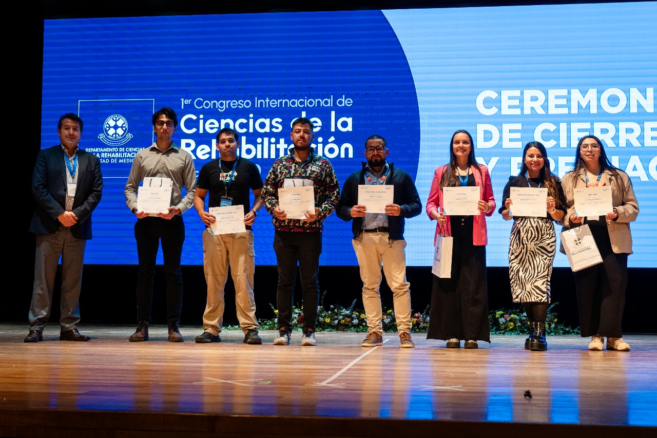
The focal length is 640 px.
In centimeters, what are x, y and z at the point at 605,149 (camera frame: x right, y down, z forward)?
(247, -62, 572)

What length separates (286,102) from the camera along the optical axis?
20.1 ft

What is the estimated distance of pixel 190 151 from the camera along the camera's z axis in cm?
620

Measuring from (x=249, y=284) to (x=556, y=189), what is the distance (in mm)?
2303

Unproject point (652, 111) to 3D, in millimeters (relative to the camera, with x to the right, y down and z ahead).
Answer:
(2855, -950, 5648)

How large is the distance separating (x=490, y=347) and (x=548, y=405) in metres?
2.42

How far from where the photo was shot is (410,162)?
599cm

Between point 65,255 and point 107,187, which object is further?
point 107,187

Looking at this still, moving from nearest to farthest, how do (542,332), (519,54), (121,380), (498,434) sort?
1. (498,434)
2. (121,380)
3. (542,332)
4. (519,54)

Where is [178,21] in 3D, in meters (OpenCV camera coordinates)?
(-1.47, -1.94, 6.29)

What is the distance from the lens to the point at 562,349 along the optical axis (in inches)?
178

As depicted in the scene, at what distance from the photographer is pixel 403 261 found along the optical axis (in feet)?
15.0

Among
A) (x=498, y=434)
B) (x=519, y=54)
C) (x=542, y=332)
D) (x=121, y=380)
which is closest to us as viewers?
(x=498, y=434)

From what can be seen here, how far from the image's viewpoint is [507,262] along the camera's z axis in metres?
5.84

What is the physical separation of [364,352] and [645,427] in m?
2.33

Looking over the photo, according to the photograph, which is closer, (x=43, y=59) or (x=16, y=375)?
(x=16, y=375)

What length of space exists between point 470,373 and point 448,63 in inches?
143

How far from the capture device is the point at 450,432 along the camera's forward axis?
1967 millimetres

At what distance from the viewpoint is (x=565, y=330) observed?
239 inches

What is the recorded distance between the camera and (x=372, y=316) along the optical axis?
183 inches

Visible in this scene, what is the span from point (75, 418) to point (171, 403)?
31cm

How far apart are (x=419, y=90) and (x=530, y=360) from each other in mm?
3029

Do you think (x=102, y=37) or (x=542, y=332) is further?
(x=102, y=37)
